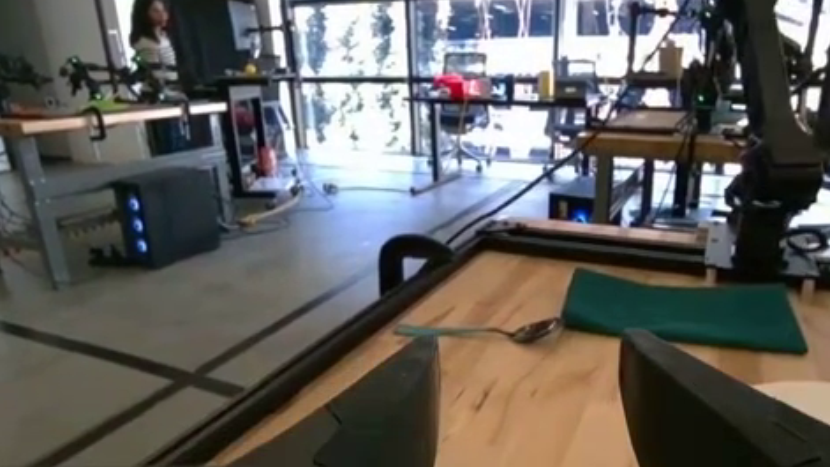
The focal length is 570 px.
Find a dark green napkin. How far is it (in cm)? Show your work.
Location: (689, 309)
Opposite edges: (563, 301), (795, 319)
Span in the image = √((795 − 563)² + (319 − 301)²) = 233 px
Physical span ≈ 23.1 cm
Distance from the camera = focal length × physical span ÷ span in the image = 570 × 23.1 ÷ 233 = 56.5 cm
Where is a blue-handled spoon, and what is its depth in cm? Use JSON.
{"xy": [496, 332], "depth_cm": 57.9}
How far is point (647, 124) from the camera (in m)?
2.315
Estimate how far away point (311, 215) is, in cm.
437.3
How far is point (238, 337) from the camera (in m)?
2.489
